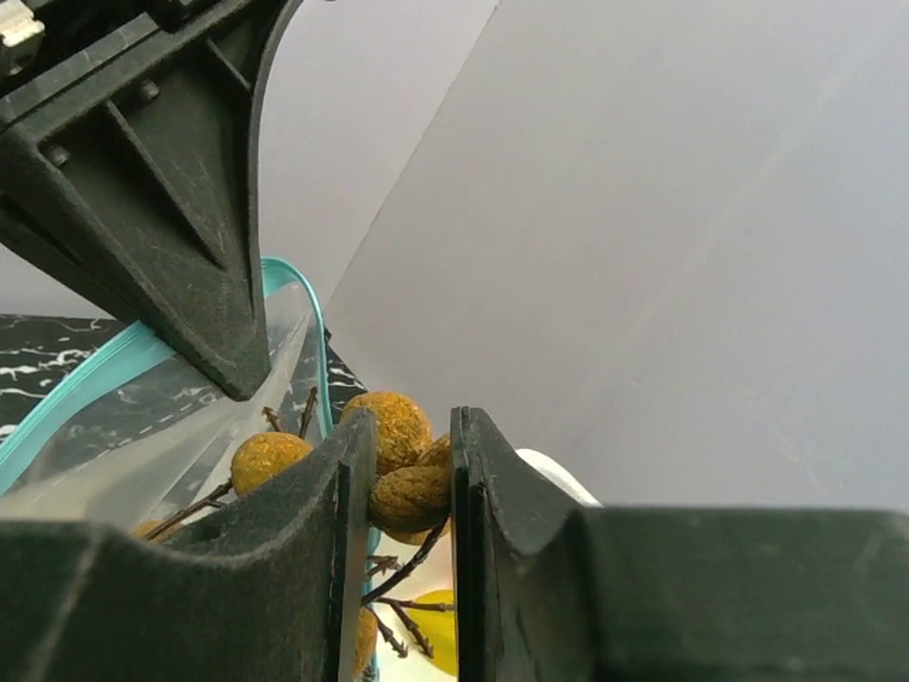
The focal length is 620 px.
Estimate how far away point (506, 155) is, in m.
0.746
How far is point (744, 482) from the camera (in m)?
0.591
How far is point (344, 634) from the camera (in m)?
0.102
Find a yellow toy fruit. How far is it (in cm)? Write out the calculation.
Pixel: (271, 451)
Endpoints: (230, 477), (294, 436)
Span in pixels = √((294 - 230)² + (477 - 436)²) = 76 px
Actual span ≈ 1.8 cm
Distance from the camera = focal length × actual span / span in pixels = 620 × 1.8 / 76 = 14.7 cm
